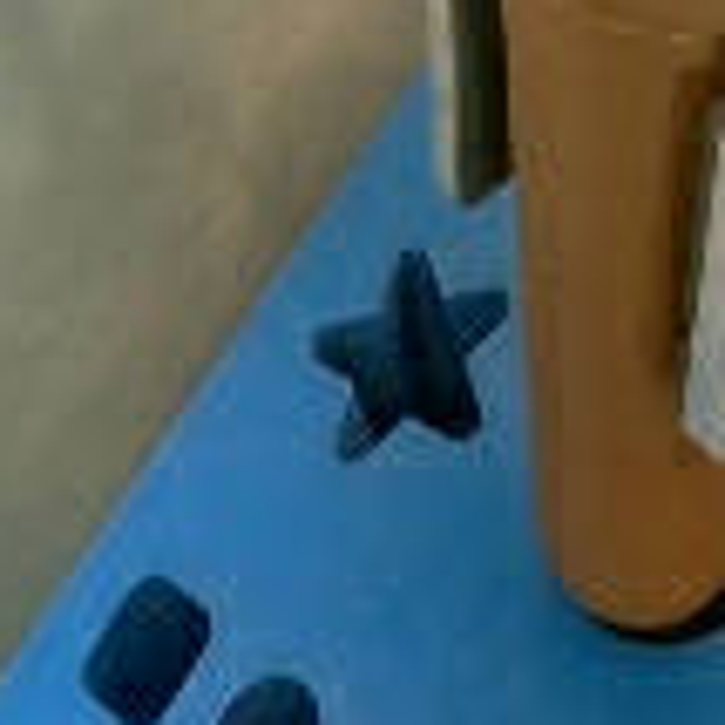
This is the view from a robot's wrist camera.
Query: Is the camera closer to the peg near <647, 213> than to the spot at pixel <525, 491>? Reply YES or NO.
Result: YES
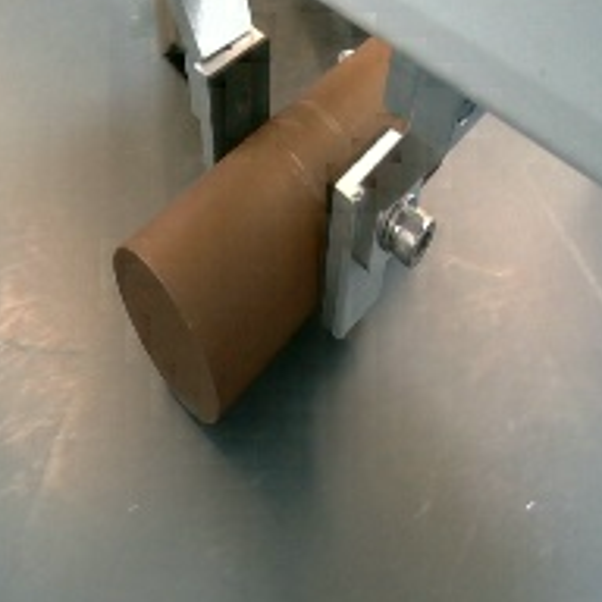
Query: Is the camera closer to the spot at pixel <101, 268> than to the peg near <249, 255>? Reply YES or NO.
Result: NO
